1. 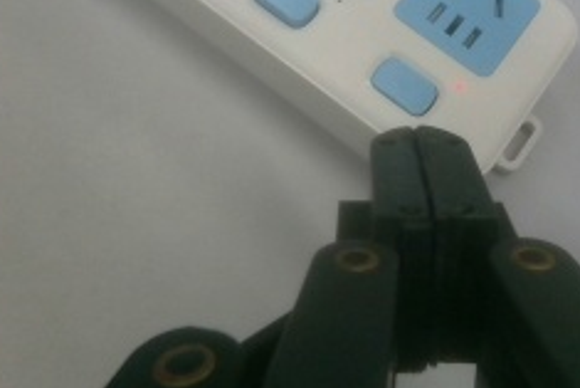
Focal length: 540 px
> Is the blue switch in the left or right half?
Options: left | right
right
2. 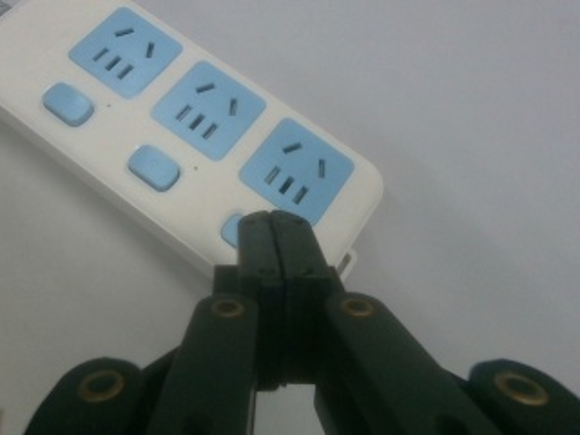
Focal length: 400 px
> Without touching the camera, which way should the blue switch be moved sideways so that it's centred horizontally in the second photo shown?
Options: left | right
right
